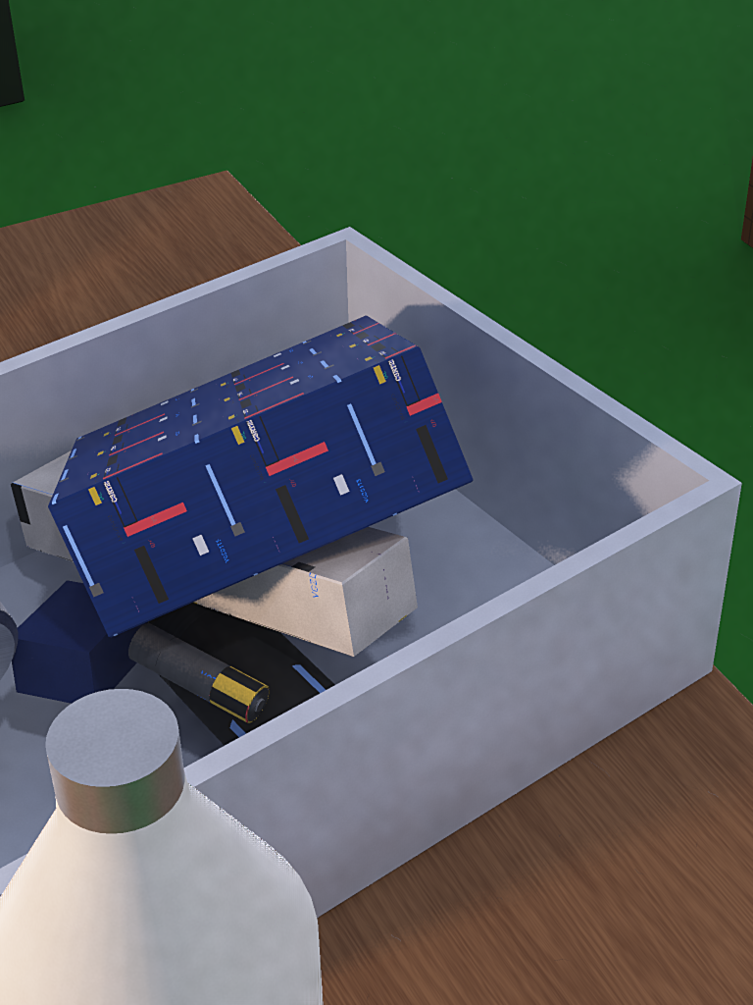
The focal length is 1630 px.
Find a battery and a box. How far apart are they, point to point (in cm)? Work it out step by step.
Battery: at (198, 672), depth ≈ 72.0 cm
Box: at (254, 471), depth ≈ 68.7 cm
Offset across the image ≈ 9.2 cm
Depth offset = 72.0 - 68.7 = 3.3 cm
Distance = sqrt(offset across the image^2 + depth offset^2) = sqrt(9.2^2 + 3.3^2) = 9.8 cm
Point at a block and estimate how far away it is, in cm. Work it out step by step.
Position in the image: (69, 649)
Opposite edges: (18, 631), (127, 653)
Apparent span = sqrt((127 - 18)^2 + (653 - 631)^2) = 111 px
Real span ≈ 5.1 cm
Distance from the camera = focal length * real span / apparent span = 1630 * 5.1 / 111 = 74.9 cm
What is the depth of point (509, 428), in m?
0.86
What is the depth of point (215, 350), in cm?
90.0
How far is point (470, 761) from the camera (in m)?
0.72
